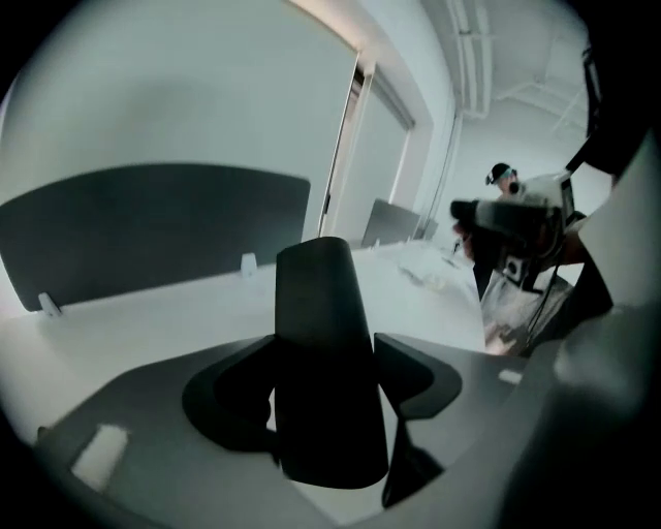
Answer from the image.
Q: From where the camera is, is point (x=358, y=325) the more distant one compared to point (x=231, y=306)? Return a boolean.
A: False
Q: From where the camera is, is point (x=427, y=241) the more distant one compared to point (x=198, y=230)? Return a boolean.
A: True
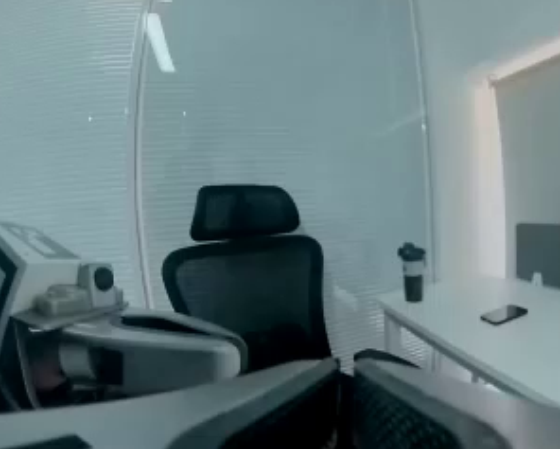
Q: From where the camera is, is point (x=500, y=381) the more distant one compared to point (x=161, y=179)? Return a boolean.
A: False
